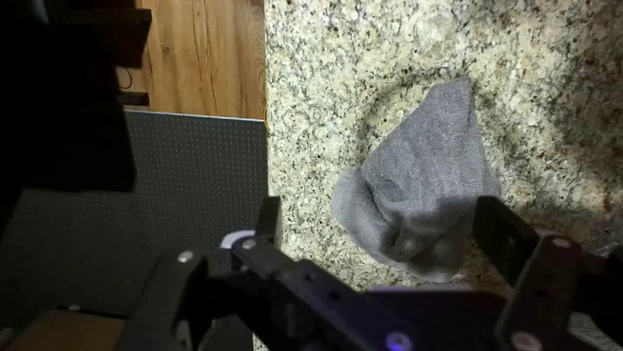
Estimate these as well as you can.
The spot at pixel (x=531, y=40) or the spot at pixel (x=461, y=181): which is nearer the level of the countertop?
The spot at pixel (x=531, y=40)
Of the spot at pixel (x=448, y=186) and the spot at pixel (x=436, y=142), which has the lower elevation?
The spot at pixel (x=436, y=142)
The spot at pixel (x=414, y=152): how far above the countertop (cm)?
Around 13.4 cm
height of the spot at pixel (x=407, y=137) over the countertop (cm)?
Around 11.3 cm
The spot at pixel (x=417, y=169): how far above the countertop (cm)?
Around 15.3 cm
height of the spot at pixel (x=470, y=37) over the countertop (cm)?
Around 0.0 cm
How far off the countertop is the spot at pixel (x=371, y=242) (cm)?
Around 15.2 cm
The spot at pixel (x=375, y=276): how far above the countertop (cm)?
Around 1.8 cm
